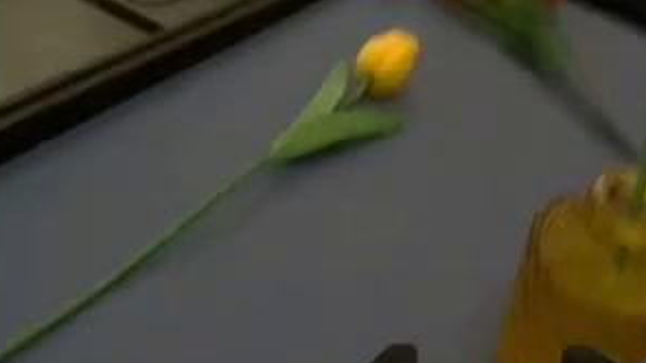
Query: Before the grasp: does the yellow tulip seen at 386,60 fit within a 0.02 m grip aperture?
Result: No
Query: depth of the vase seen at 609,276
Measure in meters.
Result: 0.277
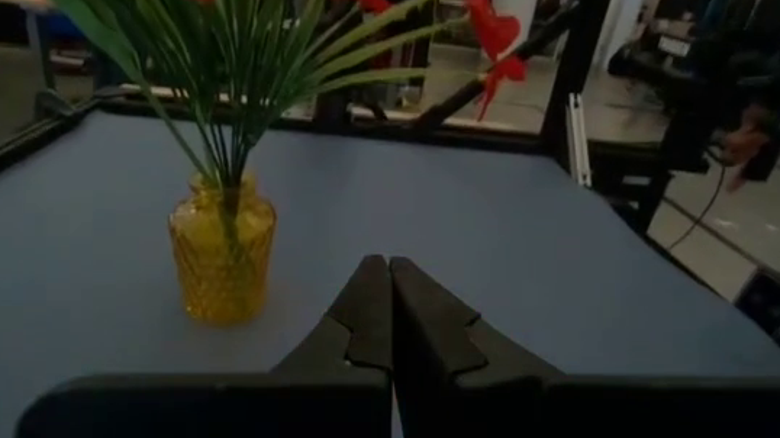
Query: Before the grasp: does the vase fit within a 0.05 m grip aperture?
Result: No
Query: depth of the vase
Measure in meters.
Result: 0.313
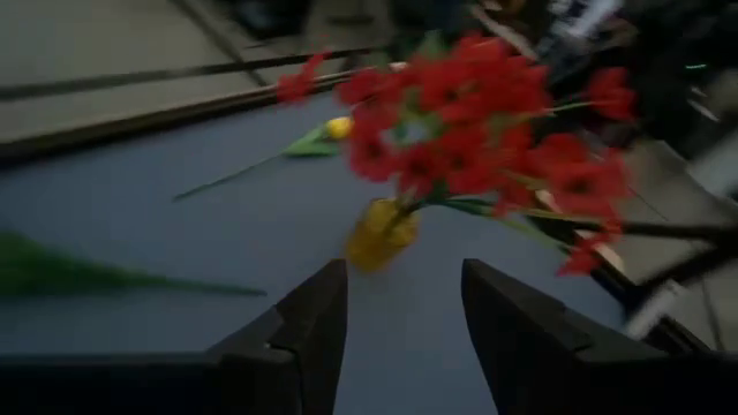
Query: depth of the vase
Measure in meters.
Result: 0.445
